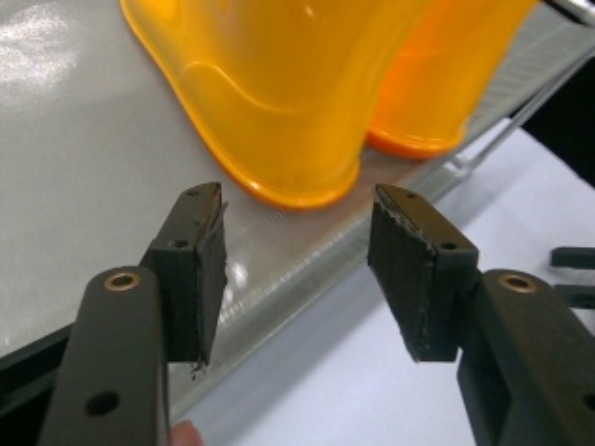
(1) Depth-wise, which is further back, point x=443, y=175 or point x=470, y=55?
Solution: point x=443, y=175
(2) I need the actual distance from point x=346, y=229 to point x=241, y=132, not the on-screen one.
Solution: 6.3 centimetres
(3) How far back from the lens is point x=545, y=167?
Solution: 51.5 centimetres
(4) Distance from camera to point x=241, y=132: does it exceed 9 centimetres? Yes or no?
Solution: yes
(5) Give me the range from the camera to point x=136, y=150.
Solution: 19.0 centimetres
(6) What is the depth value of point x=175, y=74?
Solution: 20.4 centimetres
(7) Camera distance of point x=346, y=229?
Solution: 18.0 centimetres
